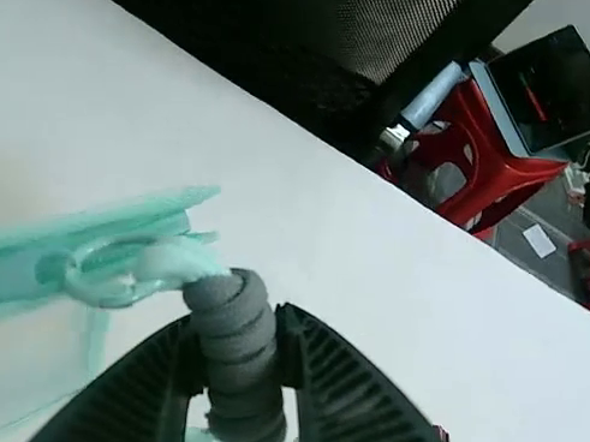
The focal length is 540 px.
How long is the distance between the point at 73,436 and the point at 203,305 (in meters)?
0.04

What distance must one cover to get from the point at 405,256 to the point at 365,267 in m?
0.04

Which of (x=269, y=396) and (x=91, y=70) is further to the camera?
(x=91, y=70)

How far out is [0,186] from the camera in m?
0.34

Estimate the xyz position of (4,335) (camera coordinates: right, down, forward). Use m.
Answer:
(-0.161, 0.064, 0.294)

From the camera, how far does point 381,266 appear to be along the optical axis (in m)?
0.44

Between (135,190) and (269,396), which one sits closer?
(269,396)

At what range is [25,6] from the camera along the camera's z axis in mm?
416

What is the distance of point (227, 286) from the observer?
0.411 feet

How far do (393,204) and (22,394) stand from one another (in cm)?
32.2

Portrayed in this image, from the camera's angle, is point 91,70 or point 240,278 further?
point 91,70

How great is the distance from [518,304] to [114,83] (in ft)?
1.27

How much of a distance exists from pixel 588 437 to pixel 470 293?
14.5 cm

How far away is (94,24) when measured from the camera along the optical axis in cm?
43.6

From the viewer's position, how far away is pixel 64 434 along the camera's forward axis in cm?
8.7

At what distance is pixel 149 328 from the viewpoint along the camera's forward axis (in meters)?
0.33

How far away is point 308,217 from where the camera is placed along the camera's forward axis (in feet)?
1.42

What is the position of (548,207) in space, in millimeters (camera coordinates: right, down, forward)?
(868, -46, 1903)

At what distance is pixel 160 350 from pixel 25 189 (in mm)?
274

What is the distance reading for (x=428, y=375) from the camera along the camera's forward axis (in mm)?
405

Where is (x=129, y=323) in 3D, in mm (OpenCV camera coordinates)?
(-102, 63, 329)

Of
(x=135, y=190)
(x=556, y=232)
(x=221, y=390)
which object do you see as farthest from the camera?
(x=556, y=232)

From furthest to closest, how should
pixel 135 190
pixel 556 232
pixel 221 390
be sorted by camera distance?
1. pixel 556 232
2. pixel 135 190
3. pixel 221 390
